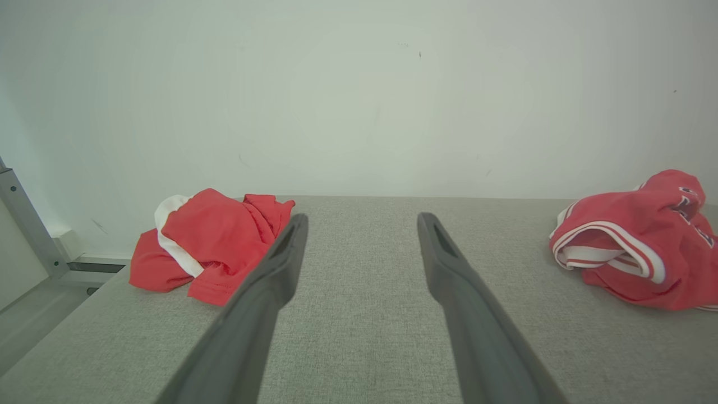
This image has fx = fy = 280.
Between pixel column 603, row 267 and pixel column 471, row 125, the nearer to the camera turns out to be pixel column 603, row 267.
Pixel column 124, row 317 appears at a camera distance of 27 centimetres.
The photo places pixel column 408, row 234 at a depth of 38 centimetres.
Of pixel column 378, row 146 and pixel column 528, row 299, the one farther from the camera is pixel column 378, row 146.
From the viewpoint of this photo, pixel column 216, row 28 is 56 centimetres away.
